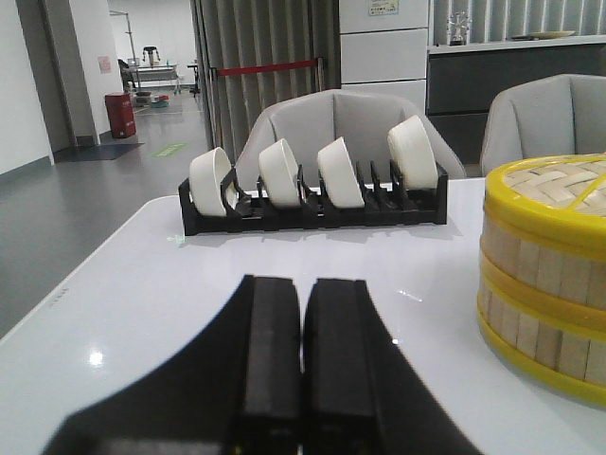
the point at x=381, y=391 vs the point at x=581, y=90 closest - the point at x=381, y=391
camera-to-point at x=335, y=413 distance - 7.4 cm
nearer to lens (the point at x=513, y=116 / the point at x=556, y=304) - the point at x=556, y=304
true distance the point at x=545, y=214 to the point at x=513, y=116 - 79.7 cm
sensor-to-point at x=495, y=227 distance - 39.6 cm
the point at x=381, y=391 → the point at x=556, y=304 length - 32.6 cm
